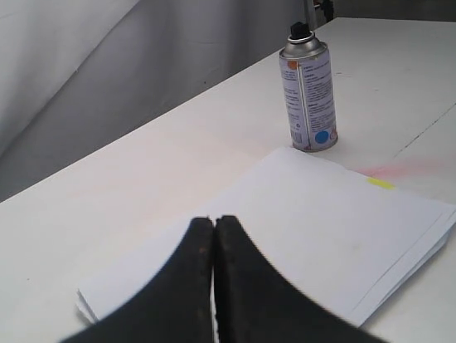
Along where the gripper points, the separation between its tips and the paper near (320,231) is 25.5 centimetres.
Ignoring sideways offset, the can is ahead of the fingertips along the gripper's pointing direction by 38.7 centimetres.
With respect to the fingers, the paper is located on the right.
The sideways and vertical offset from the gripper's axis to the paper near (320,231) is 10.8 centimetres right and 14.4 centimetres down.
